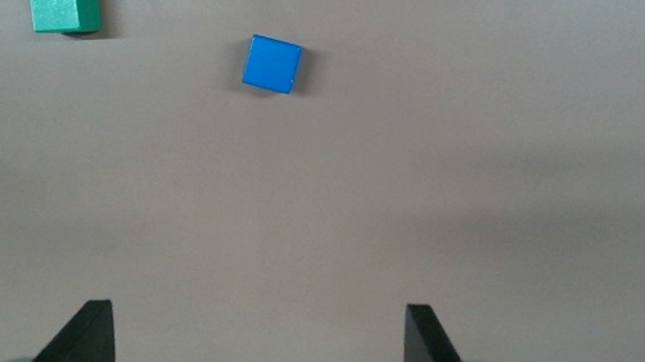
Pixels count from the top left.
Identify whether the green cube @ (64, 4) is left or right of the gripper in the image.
left
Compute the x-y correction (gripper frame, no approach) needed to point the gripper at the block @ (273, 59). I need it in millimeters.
10mm to the left, then 95mm up
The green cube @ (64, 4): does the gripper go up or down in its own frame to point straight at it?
up
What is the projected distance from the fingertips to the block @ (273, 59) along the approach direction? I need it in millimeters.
~327mm
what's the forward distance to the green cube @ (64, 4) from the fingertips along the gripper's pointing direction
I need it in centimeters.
~35.2cm
